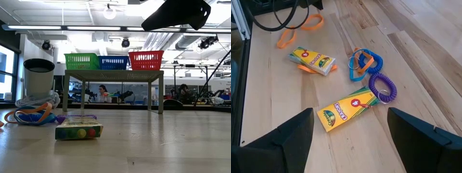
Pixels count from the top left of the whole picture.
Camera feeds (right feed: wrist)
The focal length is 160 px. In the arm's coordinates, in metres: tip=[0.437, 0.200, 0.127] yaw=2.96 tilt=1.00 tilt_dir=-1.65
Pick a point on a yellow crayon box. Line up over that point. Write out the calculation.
Yellow crayon box: pixel (347, 109)
Where the gripper would land: (362, 155)
Gap right in the picture ~ -0.017 m
Gap up in the picture ~ 0.065 m
Picture right, in the arm's axes = (cos(yaw), sin(yaw)) = (cos(2.96), sin(2.96)) = (-0.984, 0.181)
Picture up, in the arm's axes = (-sin(yaw), cos(yaw)) = (-0.181, -0.984)
Move = gap right * picture right + gap up * picture up = -0.017 * (-0.984, 0.181) + 0.065 * (-0.181, -0.984) = (0.005, -0.067) m
Goal = tip + move = (0.437, 0.200) + (0.005, -0.067) = (0.442, 0.133) m
Distance to move = sqrt(0.005**2 + (-0.067)**2) = 0.067 m
Lined up already (within 0.02 m)? 0.067 >= 0.02, so no
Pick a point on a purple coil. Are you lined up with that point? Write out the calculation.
Purple coil: pixel (383, 88)
Where the gripper would land: (362, 155)
Gap right in the picture ~ 0.045 m
Gap up in the picture ~ 0.109 m
Picture right, in the arm's axes = (cos(yaw), sin(yaw)) = (cos(2.96), sin(2.96)) = (-0.984, 0.181)
Picture up, in the arm's axes = (-sin(yaw), cos(yaw)) = (-0.181, -0.984)
Move = gap right * picture right + gap up * picture up = 0.045 * (-0.984, 0.181) + 0.109 * (-0.181, -0.984) = (-0.064, -0.099) m
Goal = tip + move = (0.437, 0.200) + (-0.064, -0.099) = (0.373, 0.101) m
Distance to move = sqrt((-0.064)**2 + (-0.099)**2) = 0.118 m
Lined up (within 0.02 m)? 0.118 >= 0.02, so no
